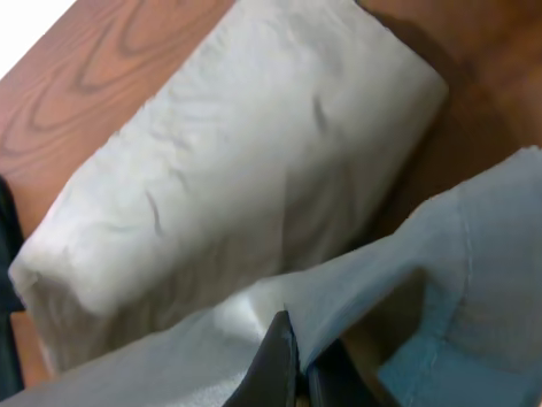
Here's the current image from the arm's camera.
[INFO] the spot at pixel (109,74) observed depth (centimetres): 46.1
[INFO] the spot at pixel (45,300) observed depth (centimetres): 50.5
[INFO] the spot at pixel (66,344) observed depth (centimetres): 48.7
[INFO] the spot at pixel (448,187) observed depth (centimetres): 26.2
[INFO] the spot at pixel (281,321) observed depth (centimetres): 8.7
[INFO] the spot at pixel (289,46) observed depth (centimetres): 33.1
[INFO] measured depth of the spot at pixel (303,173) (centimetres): 32.5
